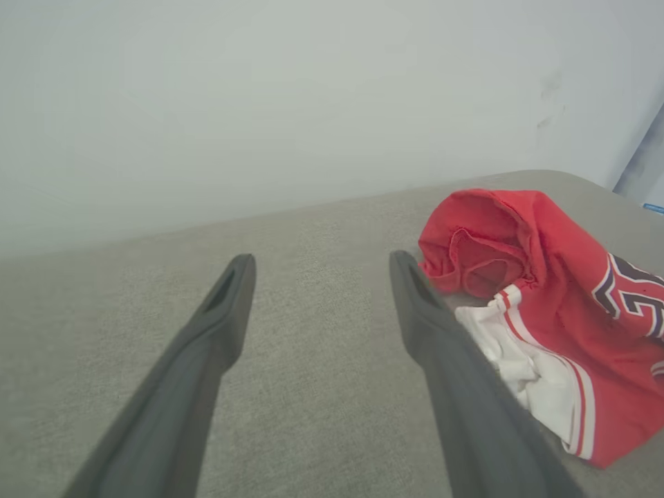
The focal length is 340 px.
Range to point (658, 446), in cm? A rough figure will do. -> 23
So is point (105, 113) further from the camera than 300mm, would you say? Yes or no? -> yes
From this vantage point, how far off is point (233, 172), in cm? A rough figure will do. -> 54
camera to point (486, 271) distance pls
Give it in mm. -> 276
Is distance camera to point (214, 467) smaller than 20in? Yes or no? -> yes
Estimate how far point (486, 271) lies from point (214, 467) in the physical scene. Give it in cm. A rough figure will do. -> 24
